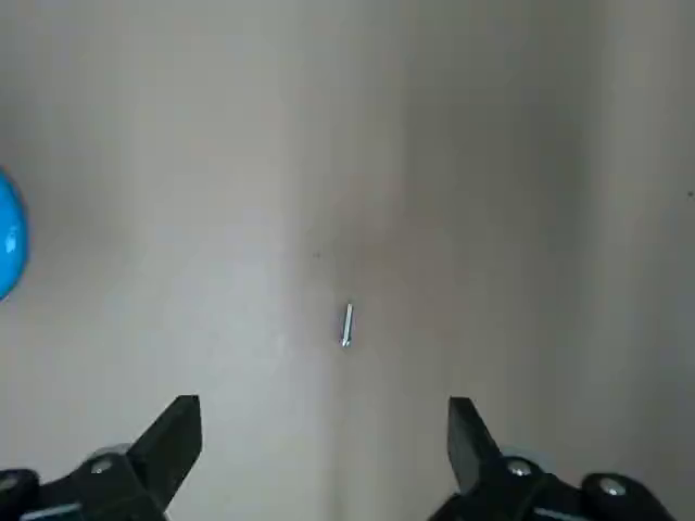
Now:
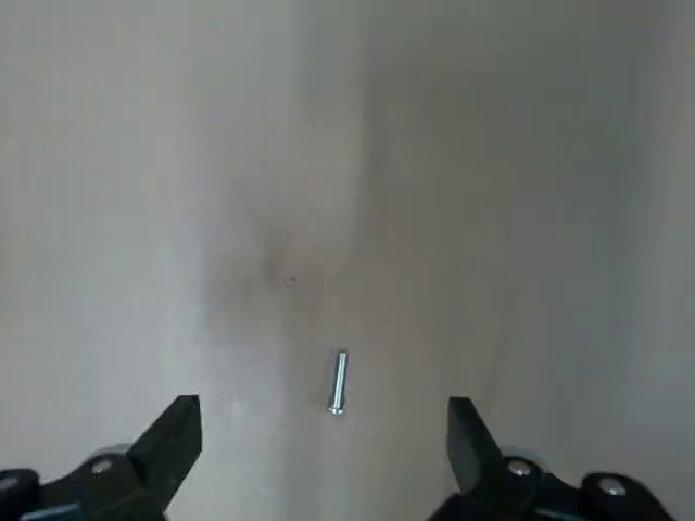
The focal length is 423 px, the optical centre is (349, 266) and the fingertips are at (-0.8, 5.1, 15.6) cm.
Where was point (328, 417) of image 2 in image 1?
[340, 349]
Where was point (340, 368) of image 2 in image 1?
[348, 314]
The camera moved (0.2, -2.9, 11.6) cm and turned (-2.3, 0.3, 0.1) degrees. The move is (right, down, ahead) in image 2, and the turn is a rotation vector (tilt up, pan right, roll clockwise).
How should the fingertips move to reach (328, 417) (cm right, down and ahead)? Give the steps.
Same point in image 1: (340, 349)
Lens distortion: small
With the camera's turn undone = (340, 349) rotated by (2.3, -0.3, -0.1) degrees = (338, 332)
Parallax in y = 332 - 417 = -85 px
Pixels from centre = 332 - 266 = 66 px
Depth = (focal length * move down - pixels from centre * move ahead) / parallax = (423 * (-2.9) - 66 * 11.6) / (-85) = (-1226.7 - 765.6) / (-85) = -1992.3 / (-85) = 23.4 cm
Right of the camera = (x - centre x) * depth / focal length = (328 - 349) * 23.4 / 423 = -1.2 cm
Down from the camera = (y - centre y) * depth / focal length = (417 - 266) * 23.4 / 423 = 8.4 cm
Offset = (right, down, depth) - fingertips = (-1.2, 8.4, 23.4) - (-0.8, 5.1, 15.6) = (-0.4, 3.3, 7.8) cm
Would the fingertips close on that exact spot? no
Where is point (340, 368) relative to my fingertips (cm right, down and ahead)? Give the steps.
Same point in image 1: (348, 314)
Lens distortion: small
With the camera's turn undone = (348, 314) rotated by (2.3, -0.3, -0.1) degrees = (346, 297)
Parallax in y = 297 - 368 = -71 px
Pixels from centre = 297 - 266 = 31 px
Depth = (focal length * move down - pixels from centre * move ahead) / parallax = (423 * (-2.9) - 31 * 11.6) / (-71) = (-1226.7 - 359.6) / (-71) = -1586.3 / (-71) = 22.3 cm
Right of the camera = (x - centre x) * depth / focal length = (340 - 349) * 22.3 / 423 = -0.5 cm
Down from the camera = (y - centre y) * depth / focal length = (368 - 266) * 22.3 / 423 = 5.4 cm
Offset = (right, down, depth) - fingertips = (-0.5, 5.4, 22.3) - (-0.8, 5.1, 15.6) = (0.3, 0.3, 6.7) cm
Would the fingertips close on that exact spot? no
